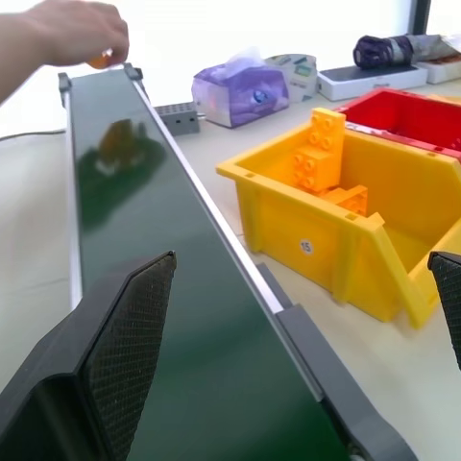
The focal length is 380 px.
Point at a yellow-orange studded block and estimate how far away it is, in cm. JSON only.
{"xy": [318, 158], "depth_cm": 32.6}
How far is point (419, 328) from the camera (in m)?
0.228
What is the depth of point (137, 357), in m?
0.077
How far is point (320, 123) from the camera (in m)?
0.331
